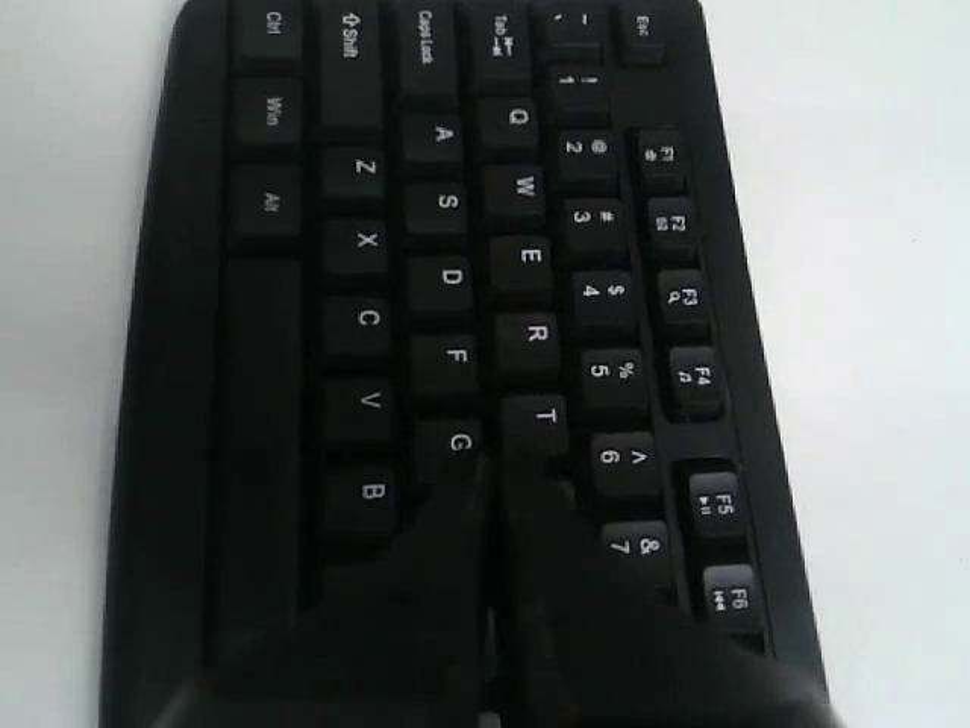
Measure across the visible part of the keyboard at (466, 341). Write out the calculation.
Physical size ~ 14.4 cm
Endpoints: (126, 366), (755, 321)
Apparent size = sqrt((755 - 126)**2 + (366 - 321)**2) = 631 px
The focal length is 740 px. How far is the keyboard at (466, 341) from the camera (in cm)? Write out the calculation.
Distance from the camera = focal length * physical size / apparent size = 740 * 14.4 / 631 = 16.9 cm
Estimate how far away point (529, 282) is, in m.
0.172
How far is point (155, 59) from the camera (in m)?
0.199
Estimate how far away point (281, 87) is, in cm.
18.1
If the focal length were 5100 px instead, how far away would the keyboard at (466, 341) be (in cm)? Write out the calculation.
Distance from the camera = focal length * physical size / apparent size = 5100 * 14.4 / 631 = 116.4 cm
